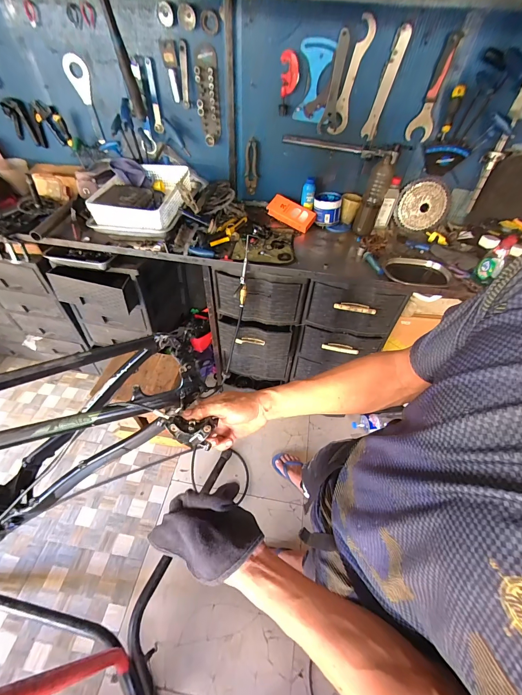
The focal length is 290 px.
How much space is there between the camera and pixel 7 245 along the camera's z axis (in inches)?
38.93

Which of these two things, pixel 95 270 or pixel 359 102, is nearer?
pixel 359 102

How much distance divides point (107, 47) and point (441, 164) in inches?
43.81

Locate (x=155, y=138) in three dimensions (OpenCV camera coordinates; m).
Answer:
(-0.385, -0.762, 1.056)

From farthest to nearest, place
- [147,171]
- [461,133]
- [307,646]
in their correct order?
[147,171], [461,133], [307,646]

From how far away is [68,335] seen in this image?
4.496 feet

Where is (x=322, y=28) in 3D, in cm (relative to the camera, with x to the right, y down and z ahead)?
(16.0, -83.7, 75.8)

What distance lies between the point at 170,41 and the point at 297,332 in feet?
3.24

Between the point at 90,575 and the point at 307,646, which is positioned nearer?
the point at 307,646

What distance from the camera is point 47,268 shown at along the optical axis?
42.77 inches

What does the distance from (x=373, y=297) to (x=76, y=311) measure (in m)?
1.18

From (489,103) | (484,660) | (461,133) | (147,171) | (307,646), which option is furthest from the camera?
(147,171)

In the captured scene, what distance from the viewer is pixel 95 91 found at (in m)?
0.99

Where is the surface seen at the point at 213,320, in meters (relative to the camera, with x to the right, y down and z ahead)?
(-0.193, -0.111, 1.202)

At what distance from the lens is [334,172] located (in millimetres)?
1086

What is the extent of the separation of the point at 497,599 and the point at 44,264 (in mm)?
1375

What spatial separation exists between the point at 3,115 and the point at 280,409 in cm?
146.3

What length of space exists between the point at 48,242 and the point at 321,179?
3.292 ft

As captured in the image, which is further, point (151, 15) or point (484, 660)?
point (151, 15)

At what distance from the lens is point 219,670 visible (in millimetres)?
938

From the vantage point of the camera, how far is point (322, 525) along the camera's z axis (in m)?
0.50

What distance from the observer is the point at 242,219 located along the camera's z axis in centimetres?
109.2

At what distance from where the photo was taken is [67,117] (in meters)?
1.05
